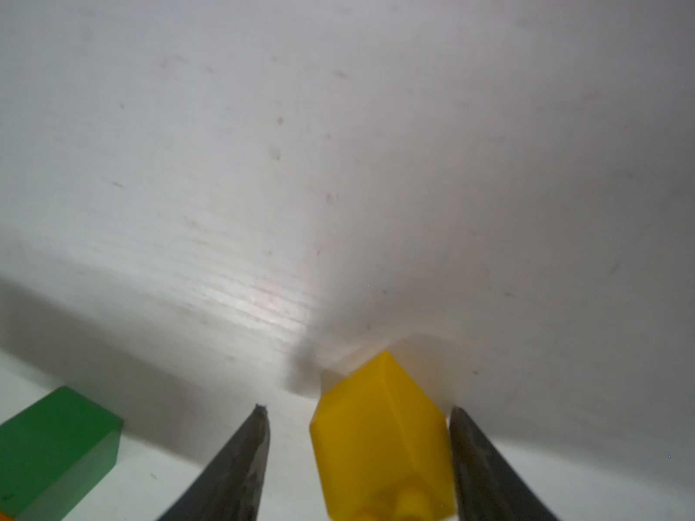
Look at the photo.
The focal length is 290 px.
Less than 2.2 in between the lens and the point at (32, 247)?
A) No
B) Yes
A
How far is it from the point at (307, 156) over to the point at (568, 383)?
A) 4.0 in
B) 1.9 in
A
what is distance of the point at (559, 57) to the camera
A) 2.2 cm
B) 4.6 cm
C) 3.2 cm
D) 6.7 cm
D
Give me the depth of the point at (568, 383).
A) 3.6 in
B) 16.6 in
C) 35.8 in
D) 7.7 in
A
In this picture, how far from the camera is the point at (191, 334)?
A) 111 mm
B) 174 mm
A
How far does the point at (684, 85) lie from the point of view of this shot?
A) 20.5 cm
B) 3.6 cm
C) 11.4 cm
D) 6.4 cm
D
